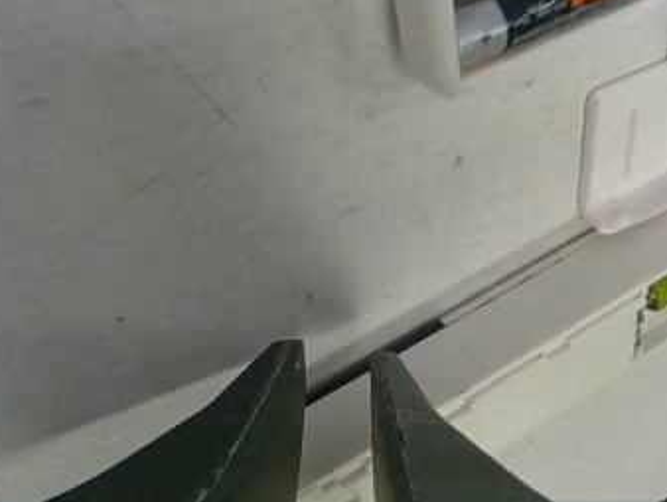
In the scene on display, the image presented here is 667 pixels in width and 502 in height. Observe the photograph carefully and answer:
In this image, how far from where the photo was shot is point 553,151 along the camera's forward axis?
0.162 meters

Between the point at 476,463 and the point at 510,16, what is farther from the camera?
the point at 510,16

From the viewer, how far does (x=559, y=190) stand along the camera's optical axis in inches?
6.73

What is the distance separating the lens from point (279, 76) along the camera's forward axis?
124mm

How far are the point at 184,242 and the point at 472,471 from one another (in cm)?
6.7

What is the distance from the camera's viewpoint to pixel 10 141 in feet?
0.359

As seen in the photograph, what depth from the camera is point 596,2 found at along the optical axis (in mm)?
127

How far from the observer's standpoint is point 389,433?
9.9 cm

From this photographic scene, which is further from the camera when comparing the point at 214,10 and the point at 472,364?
the point at 472,364

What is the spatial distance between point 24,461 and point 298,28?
90mm

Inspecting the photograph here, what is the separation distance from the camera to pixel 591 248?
0.590 ft

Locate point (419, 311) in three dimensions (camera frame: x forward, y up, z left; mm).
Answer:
(171, -13, -19)

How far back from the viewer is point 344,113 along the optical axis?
0.133 metres

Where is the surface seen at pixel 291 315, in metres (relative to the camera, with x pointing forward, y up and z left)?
(0.153, -0.013, 0.008)

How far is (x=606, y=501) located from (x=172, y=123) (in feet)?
0.765

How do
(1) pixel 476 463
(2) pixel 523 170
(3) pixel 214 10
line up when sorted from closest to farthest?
(1) pixel 476 463
(3) pixel 214 10
(2) pixel 523 170

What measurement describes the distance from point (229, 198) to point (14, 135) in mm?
36

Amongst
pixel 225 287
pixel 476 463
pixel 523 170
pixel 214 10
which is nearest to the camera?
pixel 476 463

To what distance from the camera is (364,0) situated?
12.4cm

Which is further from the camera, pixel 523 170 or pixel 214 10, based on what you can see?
pixel 523 170

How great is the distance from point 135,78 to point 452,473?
70mm

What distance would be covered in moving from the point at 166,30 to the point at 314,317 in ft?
0.216

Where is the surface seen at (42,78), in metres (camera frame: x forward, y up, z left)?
(0.107, 0.023, 0.039)
